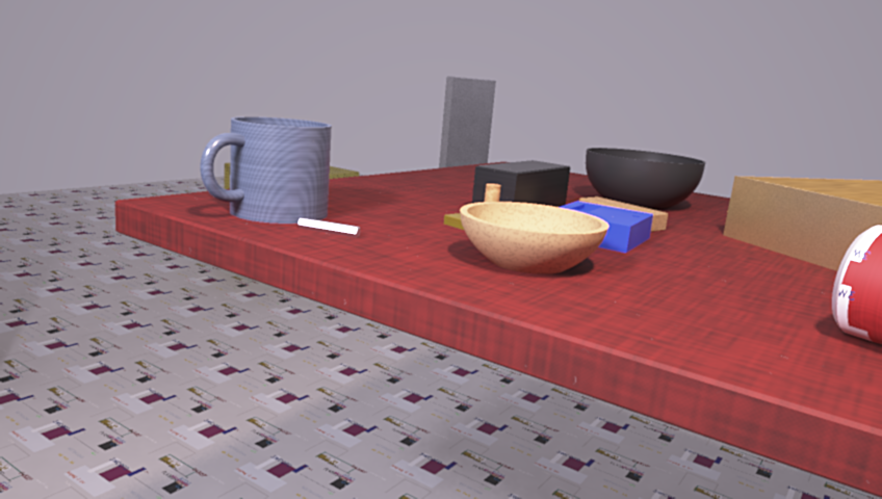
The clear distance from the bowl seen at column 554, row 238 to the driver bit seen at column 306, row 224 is 86 millimeters.
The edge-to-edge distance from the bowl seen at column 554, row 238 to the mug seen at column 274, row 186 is 136 millimeters.
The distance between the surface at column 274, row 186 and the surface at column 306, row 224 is 42 millimeters.
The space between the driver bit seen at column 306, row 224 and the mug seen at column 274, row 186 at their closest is 13 millimeters.
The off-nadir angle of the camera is 76 deg.
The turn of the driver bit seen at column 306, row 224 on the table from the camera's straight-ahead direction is 73 deg.
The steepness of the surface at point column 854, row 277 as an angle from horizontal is 77 deg.
